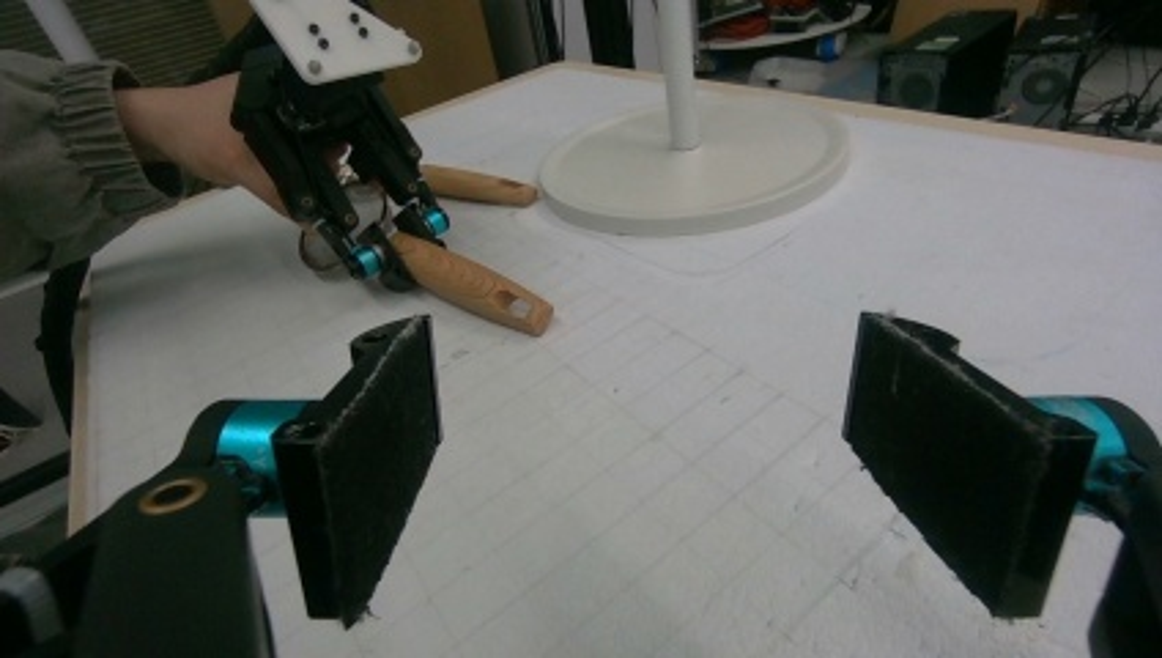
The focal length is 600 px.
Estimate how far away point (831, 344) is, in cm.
24.4
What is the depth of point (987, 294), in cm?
25.1
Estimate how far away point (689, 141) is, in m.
0.400
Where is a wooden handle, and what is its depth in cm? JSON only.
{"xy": [461, 281], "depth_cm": 30.1}
